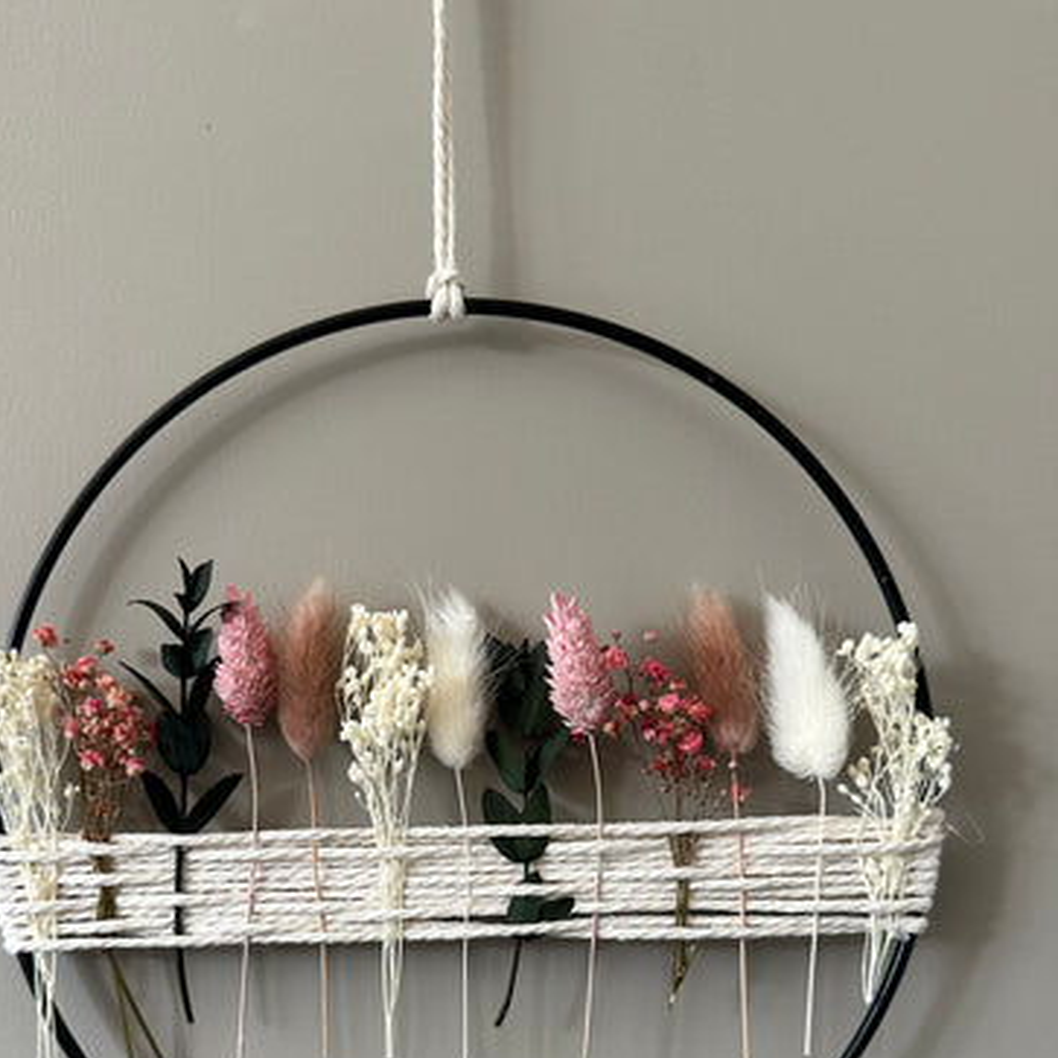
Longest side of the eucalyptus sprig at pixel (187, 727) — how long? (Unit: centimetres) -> 11.7 cm
